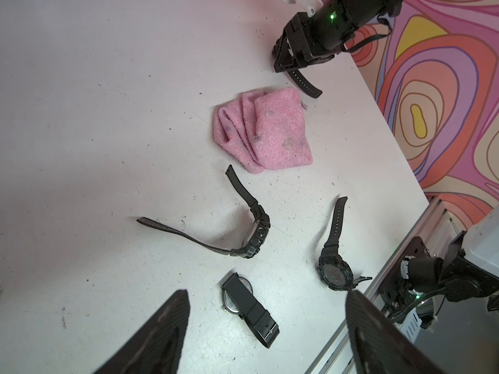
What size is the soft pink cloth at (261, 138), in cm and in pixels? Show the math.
Real span: about 13.8 cm
Edge pixels: (254, 90), (266, 168)
Apparent span = sqrt((266 - 254)^2 + (168 - 90)^2) = 79 px
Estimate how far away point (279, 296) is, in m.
0.294
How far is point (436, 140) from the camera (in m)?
0.574
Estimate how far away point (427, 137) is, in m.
0.587
